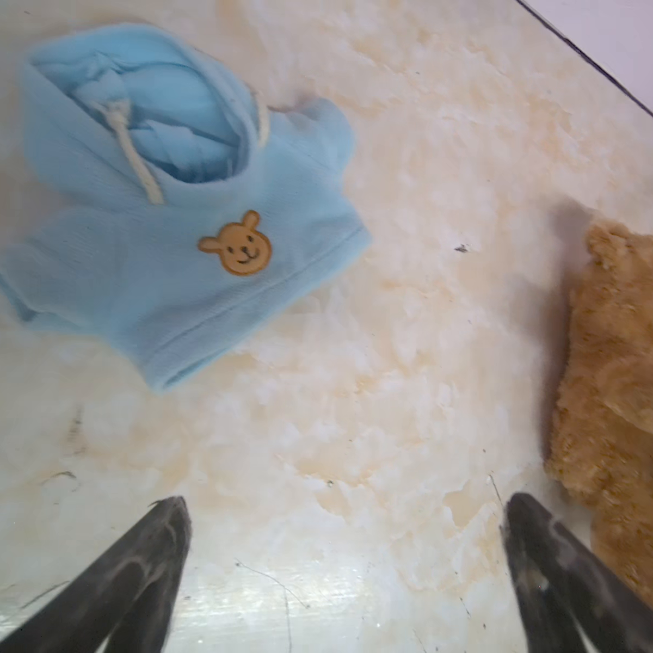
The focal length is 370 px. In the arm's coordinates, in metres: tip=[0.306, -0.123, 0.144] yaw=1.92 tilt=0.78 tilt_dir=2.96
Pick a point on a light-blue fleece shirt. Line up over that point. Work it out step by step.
Light-blue fleece shirt: pixel (172, 275)
Where the gripper would land: (235, 446)
Offset right in the picture ≈ -0.042 m
Offset up in the picture ≈ 0.088 m
Picture right, in the arm's axes = (cos(yaw), sin(yaw)) = (cos(1.92), sin(1.92)) = (-0.342, 0.940)
Picture up, in the arm's axes = (-sin(yaw), cos(yaw)) = (-0.940, -0.342)
Move = offset right × picture right + offset up × picture up = -0.042 × (-0.342, 0.940) + 0.088 × (-0.940, -0.342) = (-0.068, -0.070) m
New position = tip + move = (0.306, -0.123) + (-0.068, -0.070) = (0.238, -0.193) m
Length of the move = √((-0.068)² + (-0.070)²) = 0.098 m
Lined up before moving (within 0.02 m)? 0.098 ≥ 0.02, so no
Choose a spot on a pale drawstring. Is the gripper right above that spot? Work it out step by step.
Pale drawstring: pixel (117, 110)
Where the gripper would land: (235, 446)
Offset right in the picture ≈ -0.073 m
Offset up in the picture ≈ 0.165 m
Picture right, in the arm's axes = (cos(yaw), sin(yaw)) = (cos(1.92), sin(1.92)) = (-0.342, 0.940)
Picture up, in the arm's axes = (-sin(yaw), cos(yaw)) = (-0.940, -0.342)
Move = offset right × picture right + offset up × picture up = -0.073 × (-0.342, 0.940) + 0.165 × (-0.940, -0.342) = (-0.130, -0.125) m
New position = tip + move = (0.306, -0.123) + (-0.130, -0.125) = (0.176, -0.248) m
Length of the move = √((-0.130)² + (-0.125)²) = 0.180 m
Lined up (within 0.02 m)? 0.180 ≥ 0.02, so no
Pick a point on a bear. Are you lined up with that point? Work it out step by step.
Bear: pixel (633, 416)
Where the gripper would land: (235, 446)
Offset right in the picture ≈ 0.247 m
Offset up in the picture ≈ 0.011 m
Picture right, in the arm's axes = (cos(yaw), sin(yaw)) = (cos(1.92), sin(1.92)) = (-0.342, 0.940)
Picture up, in the arm's axes = (-sin(yaw), cos(yaw)) = (-0.940, -0.342)
Move = offset right × picture right + offset up × picture up = 0.247 × (-0.342, 0.940) + 0.011 × (-0.940, -0.342) = (-0.095, 0.228) m
New position = tip + move = (0.306, -0.123) + (-0.095, 0.228) = (0.211, 0.105) m
Length of the move = √((-0.095)² + 0.228²) = 0.247 m
Lined up (within 0.02 m)? 0.247 ≥ 0.02, so no
